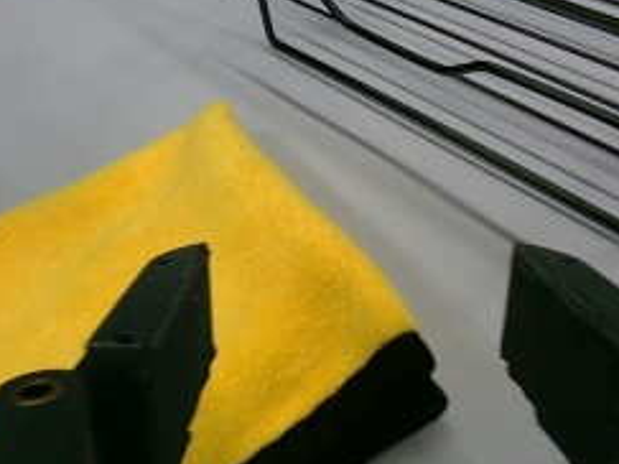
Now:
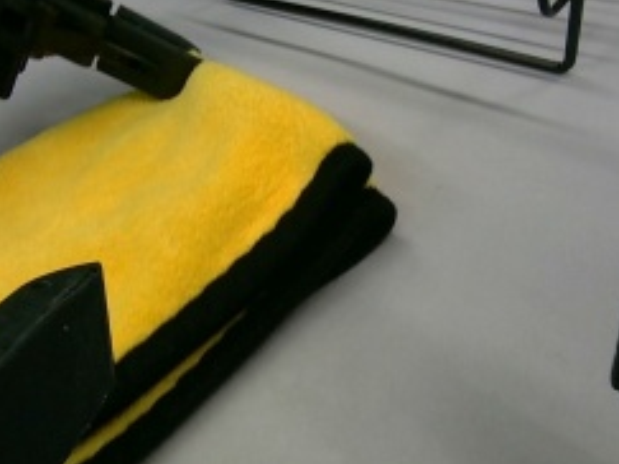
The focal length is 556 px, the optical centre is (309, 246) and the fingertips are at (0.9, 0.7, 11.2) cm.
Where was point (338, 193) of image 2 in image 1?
[390, 398]
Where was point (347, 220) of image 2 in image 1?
[393, 411]
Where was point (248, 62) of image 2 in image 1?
[287, 137]
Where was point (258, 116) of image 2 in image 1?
[306, 264]
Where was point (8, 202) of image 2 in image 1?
out of view
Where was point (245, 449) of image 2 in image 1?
out of view
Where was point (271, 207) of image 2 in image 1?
[309, 385]
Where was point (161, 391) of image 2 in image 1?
out of view
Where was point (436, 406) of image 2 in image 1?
out of view
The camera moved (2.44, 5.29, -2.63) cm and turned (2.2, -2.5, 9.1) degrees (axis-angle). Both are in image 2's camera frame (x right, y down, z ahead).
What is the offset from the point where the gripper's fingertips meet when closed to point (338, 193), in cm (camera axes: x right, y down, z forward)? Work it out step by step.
Same point in image 1: (390, 398)
Lens distortion: small
Corrected for the turn = (390, 398) rotated by (-2.2, 2.5, -9.1) degrees = (441, 405)
Shift in y = 405 - 193 = 212 px
Pixels from centre = 405 - 246 = 159 px
Depth = (focal length × move down - pixels from centre × move ahead) / shift = (556 × 5.29 - 159 × (-2.63)) / 212 = (2941.24 - (-418.17)) / 212 = 3359.41 / 212 = 15.8 cm
Right of the camera = (x - centre x) × depth / focal length = (338 - 309) × 15.8 / 556 = 0.8 cm
Down from the camera = (y - centre y) × depth / focal length = (193 - 246) × 15.8 / 556 = -1.5 cm
Offset = (right, down, depth) - fingertips = (0.8, -1.5, 15.8) - (0.9, 0.7, 11.2) = (-0.1, -2.2, 4.6) cm
If I closed now, would that point be between the fingertips? no
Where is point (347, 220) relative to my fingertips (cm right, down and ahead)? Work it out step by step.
Same point in image 1: (393, 411)
Lens distortion: small
Corrected for the turn = (393, 411) rotated by (-2.2, 2.5, -9.1) degrees = (446, 418)
Shift in y = 418 - 220 = 198 px
Pixels from centre = 418 - 246 = 172 px
Depth = (focal length × move down - pixels from centre × move ahead) / shift = (556 × 5.29 - 172 × (-2.63)) / 198 = (2941.24 - (-452.36)) / 198 = 3393.6 / 198 = 17.1 cm
Right of the camera = (x - centre x) × depth / focal length = (347 - 309) × 17.1 / 556 = 1.2 cm
Down from the camera = (y - centre y) × depth / focal length = (220 - 246) × 17.1 / 556 = -0.8 cm
Offset = (right, down, depth) - fingertips = (1.2, -0.8, 17.1) - (0.9, 0.7, 11.2) = (0.3, -1.5, 5.9) cm
If I closed now, would that point be between the fingertips? no
